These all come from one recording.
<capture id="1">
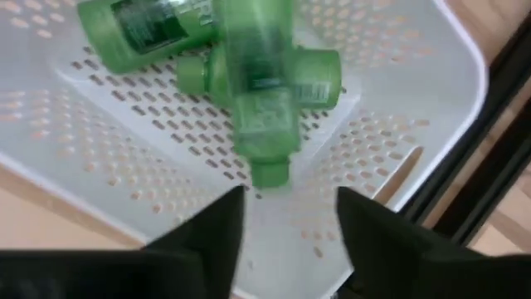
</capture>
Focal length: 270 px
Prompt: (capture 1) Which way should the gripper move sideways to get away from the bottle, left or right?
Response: right

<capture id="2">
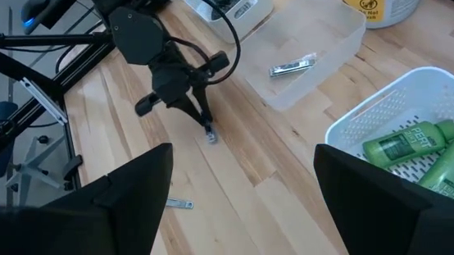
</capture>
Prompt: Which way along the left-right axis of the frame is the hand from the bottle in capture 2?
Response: left

